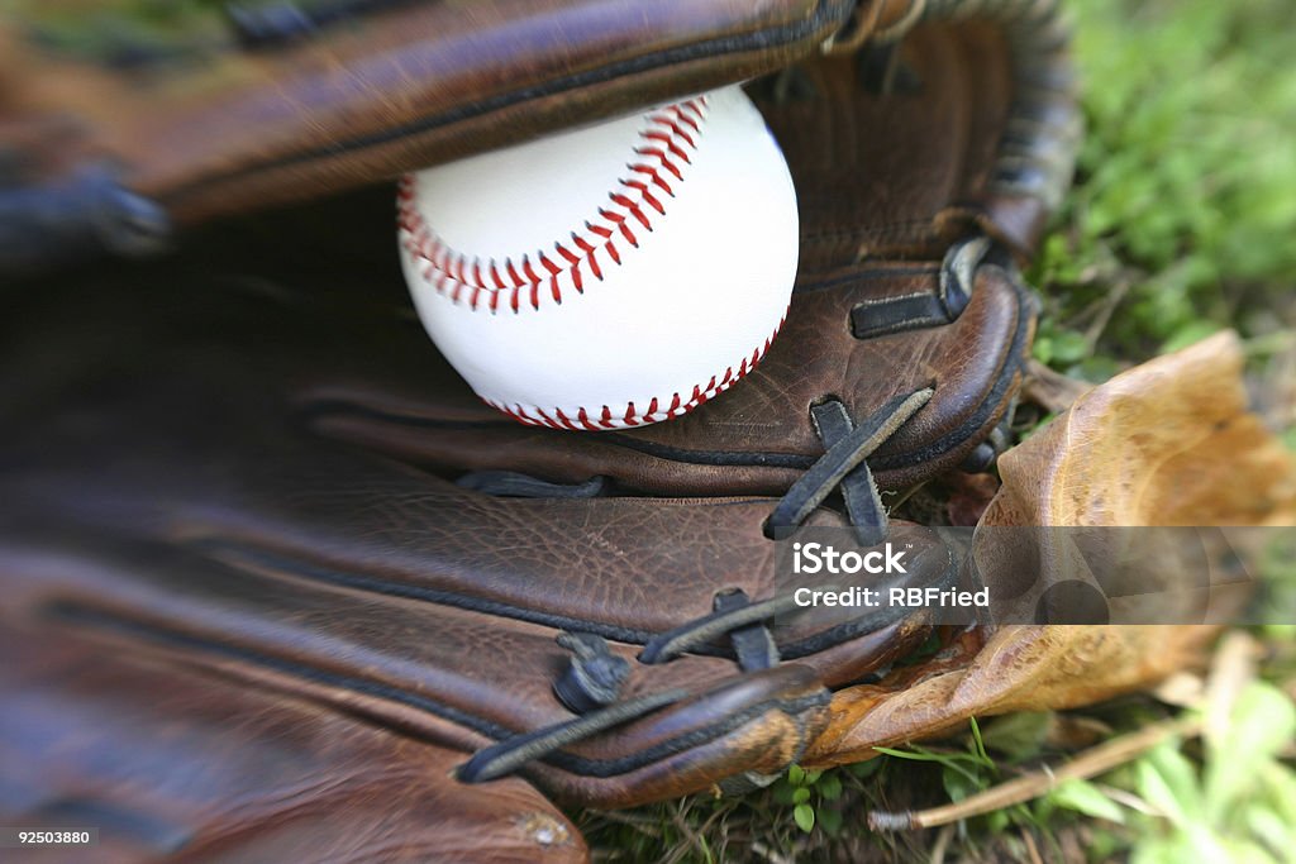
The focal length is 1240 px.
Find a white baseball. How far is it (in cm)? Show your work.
Location: (609, 262)
Edges: (419, 309), (796, 215)
Apparent size = sqrt((796 - 419)^2 + (309 - 215)^2) = 389 px
True size: about 7.3 cm
Depth = focal length * true size / apparent size = 1240 * 7.3 / 389 = 23.3 cm
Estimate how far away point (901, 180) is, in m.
0.30
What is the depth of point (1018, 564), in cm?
23.5
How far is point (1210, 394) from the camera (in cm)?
23.2
